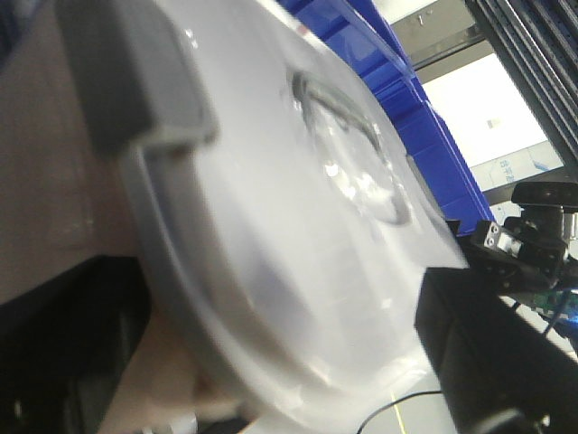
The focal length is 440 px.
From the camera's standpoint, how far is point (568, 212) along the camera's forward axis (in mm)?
370

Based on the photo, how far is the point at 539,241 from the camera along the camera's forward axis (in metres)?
0.374

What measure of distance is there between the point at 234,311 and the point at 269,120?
0.285 feet

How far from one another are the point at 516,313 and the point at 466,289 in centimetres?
1.0

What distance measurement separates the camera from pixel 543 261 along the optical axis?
0.367 meters

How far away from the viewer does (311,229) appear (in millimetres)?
152

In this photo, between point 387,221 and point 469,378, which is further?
point 387,221

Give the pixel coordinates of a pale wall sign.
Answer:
[517,165]

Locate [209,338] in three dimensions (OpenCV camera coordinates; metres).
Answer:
(-0.015, 0.032, 0.100)

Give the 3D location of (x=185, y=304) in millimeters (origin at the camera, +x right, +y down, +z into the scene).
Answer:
(-21, 24, 100)

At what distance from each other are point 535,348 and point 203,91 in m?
0.100

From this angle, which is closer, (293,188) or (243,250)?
(243,250)

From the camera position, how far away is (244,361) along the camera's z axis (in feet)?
0.337

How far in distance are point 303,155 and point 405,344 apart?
0.265 ft

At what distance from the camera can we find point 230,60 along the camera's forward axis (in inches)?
6.52

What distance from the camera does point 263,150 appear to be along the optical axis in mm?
151

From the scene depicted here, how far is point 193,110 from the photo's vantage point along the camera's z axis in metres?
0.114

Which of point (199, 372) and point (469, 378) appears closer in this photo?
point (469, 378)

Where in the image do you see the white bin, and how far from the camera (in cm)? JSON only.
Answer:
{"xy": [298, 227], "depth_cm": 14.5}
